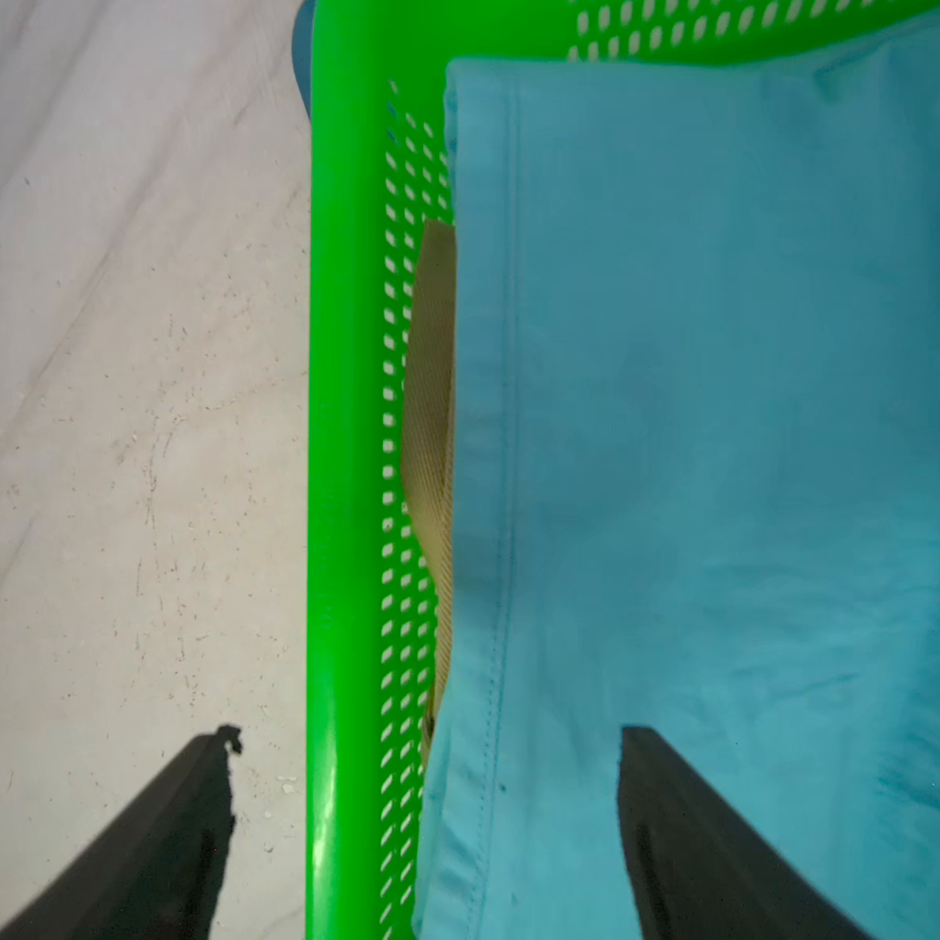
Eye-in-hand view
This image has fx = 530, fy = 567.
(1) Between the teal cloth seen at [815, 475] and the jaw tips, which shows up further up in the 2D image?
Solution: the teal cloth seen at [815, 475]
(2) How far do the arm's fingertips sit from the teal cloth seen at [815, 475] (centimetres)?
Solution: 11.6 cm
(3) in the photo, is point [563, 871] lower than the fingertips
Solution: yes
